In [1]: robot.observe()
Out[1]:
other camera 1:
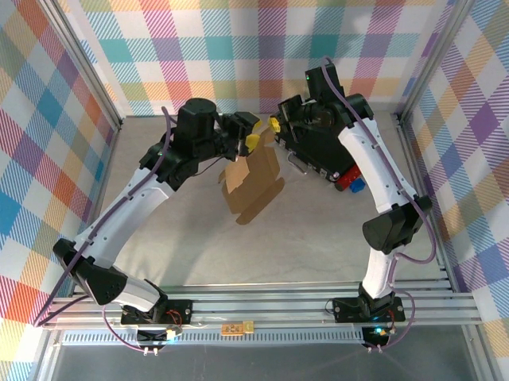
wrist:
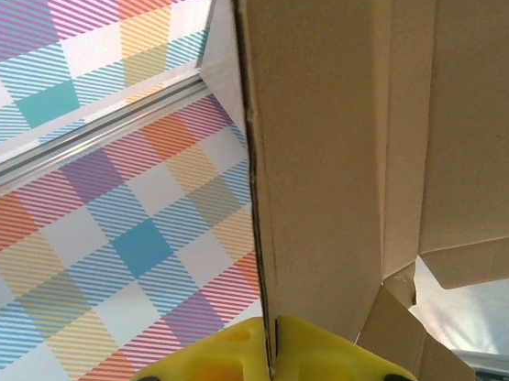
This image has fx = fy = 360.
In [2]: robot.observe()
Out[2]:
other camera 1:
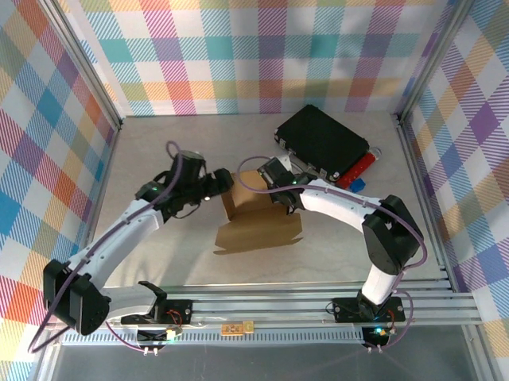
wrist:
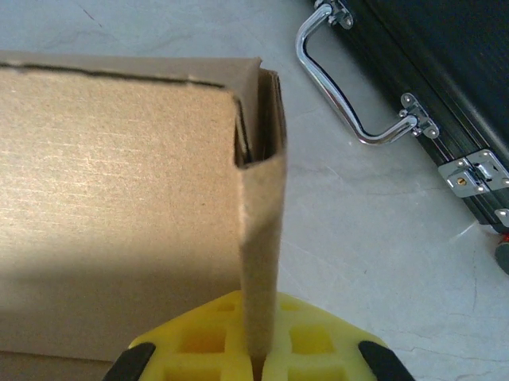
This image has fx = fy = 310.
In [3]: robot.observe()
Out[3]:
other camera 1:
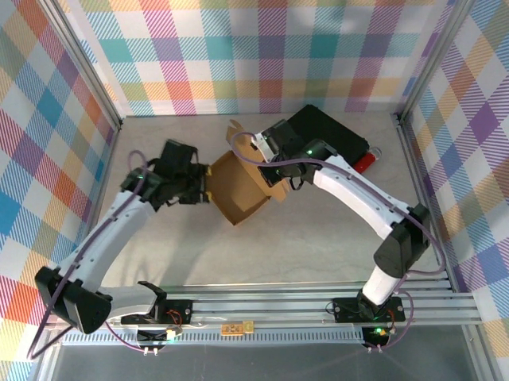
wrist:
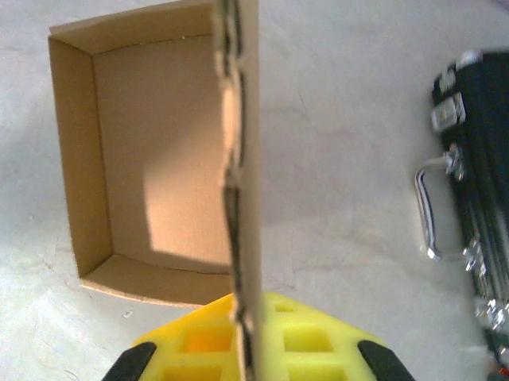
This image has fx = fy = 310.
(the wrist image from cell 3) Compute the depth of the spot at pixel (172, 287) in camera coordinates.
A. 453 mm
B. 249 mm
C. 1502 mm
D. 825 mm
B

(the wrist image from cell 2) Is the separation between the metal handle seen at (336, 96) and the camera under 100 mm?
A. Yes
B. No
B

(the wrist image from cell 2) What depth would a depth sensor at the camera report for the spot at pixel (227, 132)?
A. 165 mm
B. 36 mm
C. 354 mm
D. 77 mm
D

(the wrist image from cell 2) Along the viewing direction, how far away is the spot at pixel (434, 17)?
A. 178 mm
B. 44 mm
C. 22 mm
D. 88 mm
A

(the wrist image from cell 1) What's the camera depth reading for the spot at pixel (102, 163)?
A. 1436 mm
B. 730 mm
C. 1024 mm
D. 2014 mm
B

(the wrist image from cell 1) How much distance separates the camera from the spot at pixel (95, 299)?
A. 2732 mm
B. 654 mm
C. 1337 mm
B

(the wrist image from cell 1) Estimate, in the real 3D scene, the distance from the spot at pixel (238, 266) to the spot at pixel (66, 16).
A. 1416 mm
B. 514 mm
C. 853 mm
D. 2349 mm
B

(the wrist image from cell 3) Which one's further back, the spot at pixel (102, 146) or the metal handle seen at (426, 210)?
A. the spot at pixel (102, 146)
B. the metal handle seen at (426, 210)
B

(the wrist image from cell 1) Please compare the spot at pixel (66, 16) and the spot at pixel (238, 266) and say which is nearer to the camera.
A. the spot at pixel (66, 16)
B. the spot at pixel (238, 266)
A

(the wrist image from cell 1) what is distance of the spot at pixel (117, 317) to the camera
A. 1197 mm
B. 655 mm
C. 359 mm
B

